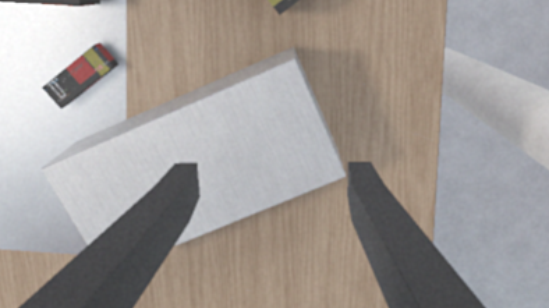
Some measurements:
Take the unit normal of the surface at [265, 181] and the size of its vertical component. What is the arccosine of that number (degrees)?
0
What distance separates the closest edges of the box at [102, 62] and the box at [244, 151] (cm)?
3.3
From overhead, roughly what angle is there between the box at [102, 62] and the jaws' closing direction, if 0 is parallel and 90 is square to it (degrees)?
36
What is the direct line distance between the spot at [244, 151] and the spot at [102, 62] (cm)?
15.0
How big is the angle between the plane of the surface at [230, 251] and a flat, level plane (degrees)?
0
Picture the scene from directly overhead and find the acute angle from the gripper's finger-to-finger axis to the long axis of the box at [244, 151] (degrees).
23
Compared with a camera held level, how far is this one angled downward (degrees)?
71
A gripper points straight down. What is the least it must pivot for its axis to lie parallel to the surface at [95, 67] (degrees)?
89
